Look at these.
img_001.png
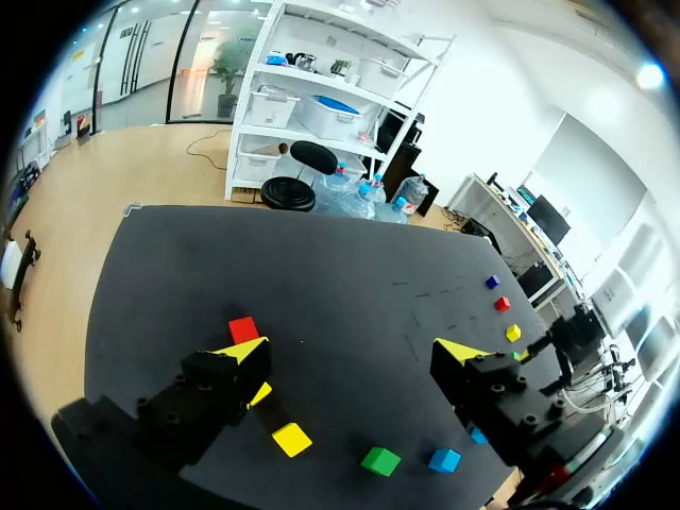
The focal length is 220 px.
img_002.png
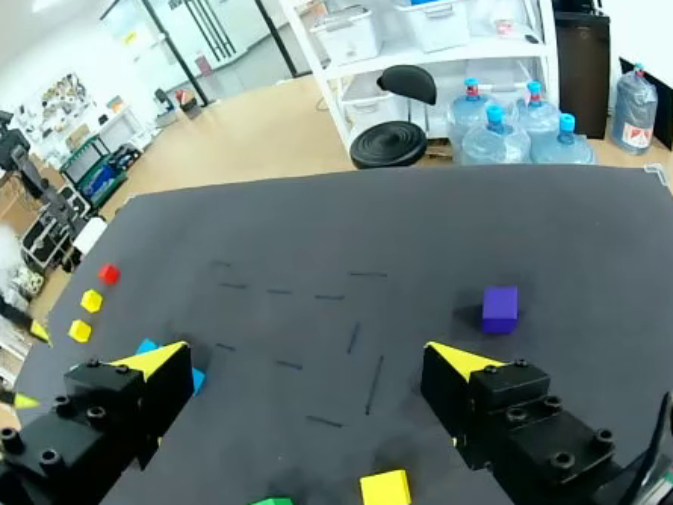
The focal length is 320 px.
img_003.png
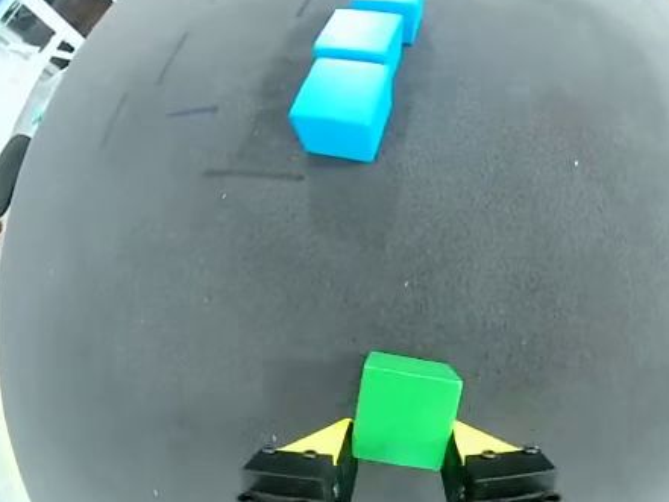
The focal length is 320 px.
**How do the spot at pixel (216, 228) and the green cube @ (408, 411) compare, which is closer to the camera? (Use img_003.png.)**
The green cube @ (408, 411)

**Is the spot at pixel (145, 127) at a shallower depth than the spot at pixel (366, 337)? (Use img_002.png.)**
Nope

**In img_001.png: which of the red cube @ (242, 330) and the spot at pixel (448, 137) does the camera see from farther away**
The spot at pixel (448, 137)

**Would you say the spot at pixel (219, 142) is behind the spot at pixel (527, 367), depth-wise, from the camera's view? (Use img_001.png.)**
Yep

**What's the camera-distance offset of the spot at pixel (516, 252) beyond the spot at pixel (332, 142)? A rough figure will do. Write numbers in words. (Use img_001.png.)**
One hundred nineteen centimetres

